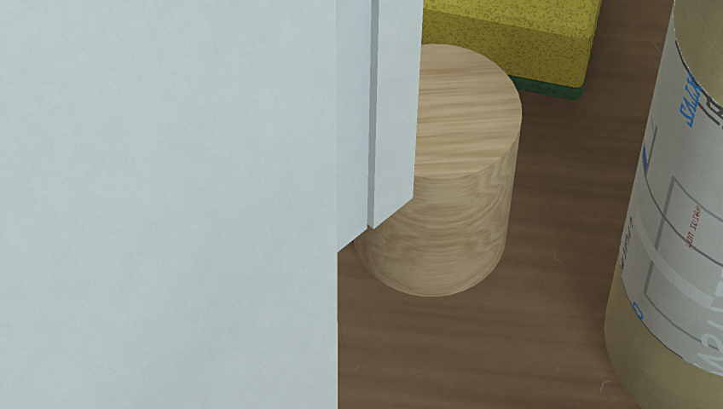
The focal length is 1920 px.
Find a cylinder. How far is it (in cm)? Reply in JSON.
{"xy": [452, 179], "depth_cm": 54.5}
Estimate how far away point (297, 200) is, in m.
0.324
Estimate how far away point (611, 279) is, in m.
0.602
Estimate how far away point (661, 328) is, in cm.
53.8
